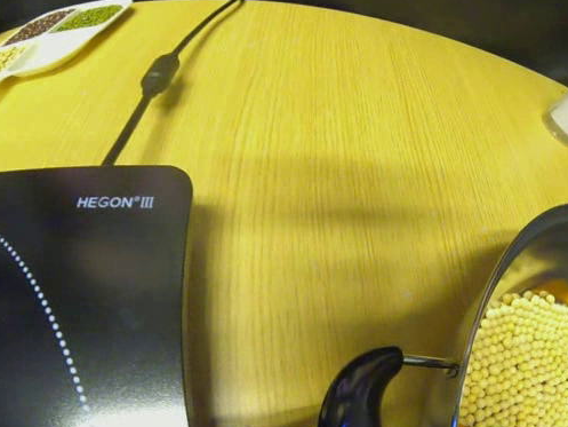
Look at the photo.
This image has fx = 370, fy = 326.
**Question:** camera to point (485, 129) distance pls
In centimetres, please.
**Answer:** 28.2 centimetres

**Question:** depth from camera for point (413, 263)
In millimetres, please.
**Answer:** 200 millimetres

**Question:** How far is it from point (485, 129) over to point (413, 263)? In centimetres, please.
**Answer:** 17.6 centimetres

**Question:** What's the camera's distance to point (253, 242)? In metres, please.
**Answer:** 0.193 metres

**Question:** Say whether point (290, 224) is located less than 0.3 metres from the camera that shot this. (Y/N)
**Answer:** Y

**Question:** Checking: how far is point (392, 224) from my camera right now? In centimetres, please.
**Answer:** 21.2 centimetres

